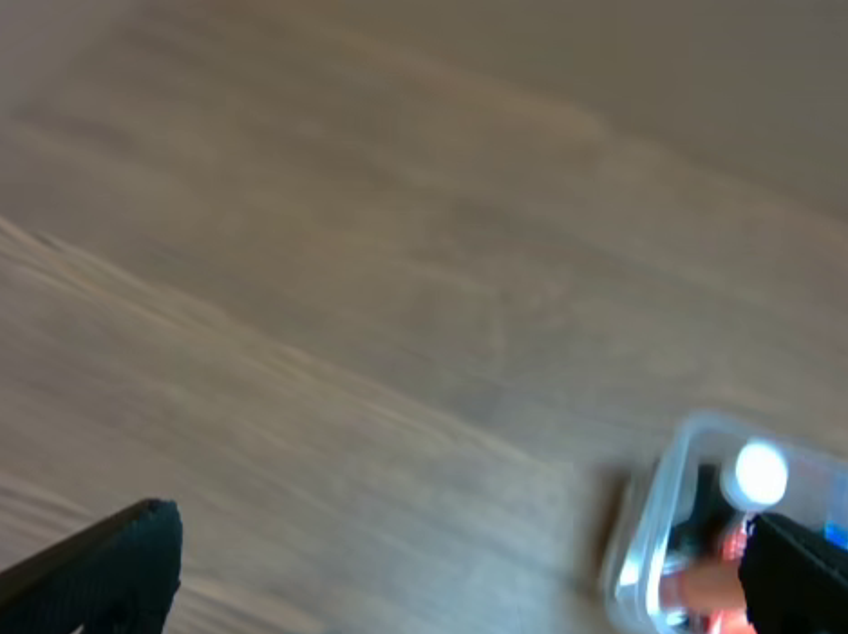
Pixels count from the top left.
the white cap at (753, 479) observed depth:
32.3 centimetres.
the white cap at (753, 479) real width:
3.8 centimetres.
